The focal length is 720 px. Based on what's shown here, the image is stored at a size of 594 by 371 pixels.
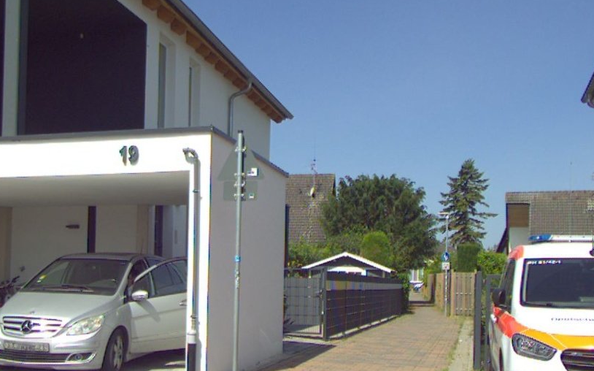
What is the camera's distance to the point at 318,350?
41.2 ft

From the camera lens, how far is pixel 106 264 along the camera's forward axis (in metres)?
11.6

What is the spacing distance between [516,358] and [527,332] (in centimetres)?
24

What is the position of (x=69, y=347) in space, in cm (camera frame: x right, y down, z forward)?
(-269, 182, 810)

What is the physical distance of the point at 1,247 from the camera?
45.5ft

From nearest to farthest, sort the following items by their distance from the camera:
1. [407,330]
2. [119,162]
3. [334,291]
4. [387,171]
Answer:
1. [119,162]
2. [334,291]
3. [407,330]
4. [387,171]

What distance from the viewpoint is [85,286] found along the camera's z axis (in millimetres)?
10309

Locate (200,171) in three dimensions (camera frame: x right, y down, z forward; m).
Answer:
(-1.20, -0.16, 8.81)

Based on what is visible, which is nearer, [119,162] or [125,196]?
[119,162]

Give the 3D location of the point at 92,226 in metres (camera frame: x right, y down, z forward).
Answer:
(-4.00, 0.74, 13.62)

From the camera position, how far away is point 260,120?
22634 mm

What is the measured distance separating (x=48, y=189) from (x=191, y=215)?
13.7 ft

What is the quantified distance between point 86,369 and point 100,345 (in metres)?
0.48

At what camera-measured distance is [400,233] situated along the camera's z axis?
124 ft

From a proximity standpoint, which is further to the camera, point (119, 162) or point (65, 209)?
point (65, 209)

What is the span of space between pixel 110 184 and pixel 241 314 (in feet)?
9.26

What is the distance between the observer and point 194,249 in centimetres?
869

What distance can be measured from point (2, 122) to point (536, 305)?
7.00m

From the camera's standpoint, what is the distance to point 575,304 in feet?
22.5

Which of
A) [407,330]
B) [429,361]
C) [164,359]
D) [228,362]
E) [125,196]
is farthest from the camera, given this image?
[407,330]

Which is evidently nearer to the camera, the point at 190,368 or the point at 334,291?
the point at 190,368

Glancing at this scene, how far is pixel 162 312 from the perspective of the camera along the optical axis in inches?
379

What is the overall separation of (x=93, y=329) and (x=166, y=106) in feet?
25.1
